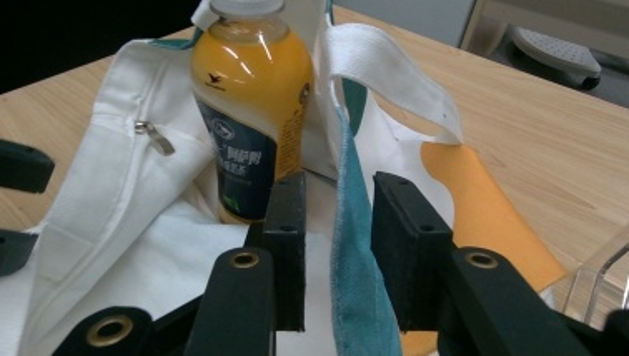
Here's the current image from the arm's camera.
1. Would you say the spot at pixel [24, 237] or the spot at pixel [263, 268] is farther from the camera?
The spot at pixel [24, 237].
2. Please identify which of the spot at pixel [588, 35] and the spot at pixel [278, 253] is nearest the camera.
The spot at pixel [278, 253].
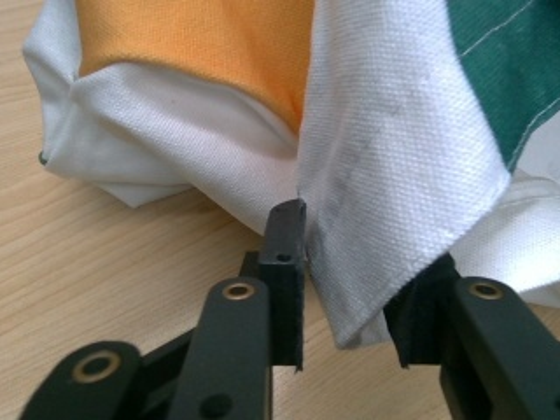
3. Would you say the spot at pixel [13, 135] or the spot at pixel [147, 265] is farther from the camera?
The spot at pixel [13, 135].
4. Please identify which of the spot at pixel [352, 272] and the spot at pixel [240, 51] is nearest the camera.
The spot at pixel [352, 272].
